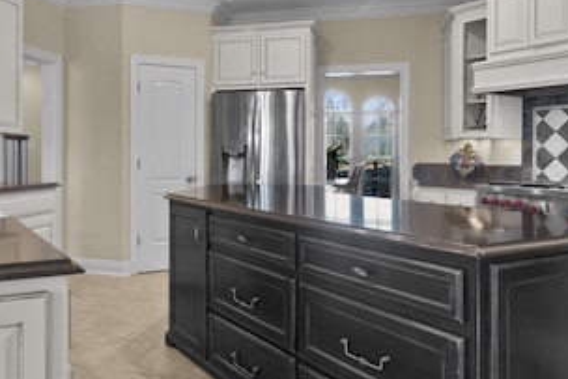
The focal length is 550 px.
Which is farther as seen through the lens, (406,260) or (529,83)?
(529,83)

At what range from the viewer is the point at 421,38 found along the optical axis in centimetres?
552

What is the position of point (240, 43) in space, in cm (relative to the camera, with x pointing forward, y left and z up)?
(523, 44, 143)

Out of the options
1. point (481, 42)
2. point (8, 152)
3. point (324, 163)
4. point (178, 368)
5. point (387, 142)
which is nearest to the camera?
point (178, 368)

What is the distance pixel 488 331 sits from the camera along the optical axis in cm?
158

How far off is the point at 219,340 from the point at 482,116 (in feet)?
10.6

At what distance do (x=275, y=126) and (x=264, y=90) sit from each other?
36 cm

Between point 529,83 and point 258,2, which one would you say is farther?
point 258,2

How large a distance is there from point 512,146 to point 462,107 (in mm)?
516

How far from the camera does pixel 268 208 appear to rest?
7.81 ft

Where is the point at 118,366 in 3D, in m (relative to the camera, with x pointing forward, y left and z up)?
(2.86, 0.88, -0.93)

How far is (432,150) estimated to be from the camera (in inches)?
216

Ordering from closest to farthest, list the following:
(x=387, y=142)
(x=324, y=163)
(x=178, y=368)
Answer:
(x=178, y=368)
(x=324, y=163)
(x=387, y=142)

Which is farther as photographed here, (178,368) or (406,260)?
(178,368)

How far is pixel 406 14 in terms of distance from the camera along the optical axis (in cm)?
553

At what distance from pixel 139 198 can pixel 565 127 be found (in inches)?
138

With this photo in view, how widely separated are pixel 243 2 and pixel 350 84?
460cm

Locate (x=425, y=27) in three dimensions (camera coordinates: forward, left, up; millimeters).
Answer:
(5505, -1344, 1604)

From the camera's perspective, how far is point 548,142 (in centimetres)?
454

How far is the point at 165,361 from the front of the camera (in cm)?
297

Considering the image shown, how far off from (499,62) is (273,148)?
198 centimetres

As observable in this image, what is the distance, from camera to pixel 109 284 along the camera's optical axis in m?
4.59

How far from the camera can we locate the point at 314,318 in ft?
6.92
